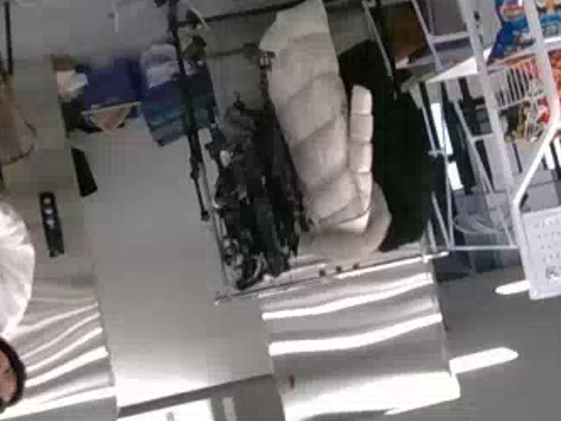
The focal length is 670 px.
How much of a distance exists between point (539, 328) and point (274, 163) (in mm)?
3863

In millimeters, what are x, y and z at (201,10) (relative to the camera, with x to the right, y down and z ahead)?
(-422, -1075, 3476)

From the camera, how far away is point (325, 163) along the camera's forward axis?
10.981ft

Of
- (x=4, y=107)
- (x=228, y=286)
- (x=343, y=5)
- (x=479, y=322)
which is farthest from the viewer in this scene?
(x=479, y=322)

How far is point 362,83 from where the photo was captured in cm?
342.2

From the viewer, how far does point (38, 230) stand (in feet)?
11.97

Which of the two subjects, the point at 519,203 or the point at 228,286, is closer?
the point at 519,203

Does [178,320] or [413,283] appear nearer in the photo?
[413,283]

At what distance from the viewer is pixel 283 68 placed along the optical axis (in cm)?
325.8

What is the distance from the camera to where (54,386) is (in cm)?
369.2

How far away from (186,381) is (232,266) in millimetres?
1779

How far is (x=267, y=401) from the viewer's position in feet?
12.78

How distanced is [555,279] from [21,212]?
291.0cm

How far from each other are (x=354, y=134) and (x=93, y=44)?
5.246 ft

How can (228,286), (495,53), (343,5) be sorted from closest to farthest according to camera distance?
(495,53), (228,286), (343,5)

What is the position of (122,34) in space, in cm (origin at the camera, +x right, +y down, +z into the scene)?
(-89.4, -99.5, 362.1)

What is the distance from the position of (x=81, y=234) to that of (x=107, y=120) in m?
1.09

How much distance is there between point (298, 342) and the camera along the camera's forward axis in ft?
12.64

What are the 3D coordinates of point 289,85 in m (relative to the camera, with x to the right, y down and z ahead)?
(0.043, -0.622, 3.281)

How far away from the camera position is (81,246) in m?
3.75

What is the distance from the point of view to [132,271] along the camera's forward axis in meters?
4.84

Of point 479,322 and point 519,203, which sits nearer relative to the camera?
point 519,203

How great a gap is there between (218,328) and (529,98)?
3743 mm
